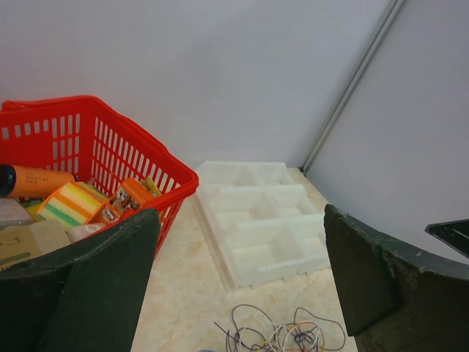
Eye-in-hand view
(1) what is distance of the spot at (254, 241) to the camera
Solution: 72 cm.
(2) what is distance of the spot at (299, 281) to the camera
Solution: 69 cm.
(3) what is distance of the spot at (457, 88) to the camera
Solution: 73 cm.
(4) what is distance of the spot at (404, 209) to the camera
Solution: 86 cm.
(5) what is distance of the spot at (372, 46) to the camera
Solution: 89 cm.
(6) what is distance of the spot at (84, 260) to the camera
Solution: 8 cm.
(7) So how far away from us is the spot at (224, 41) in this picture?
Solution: 67 cm.
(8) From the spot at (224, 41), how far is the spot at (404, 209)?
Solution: 70 cm.
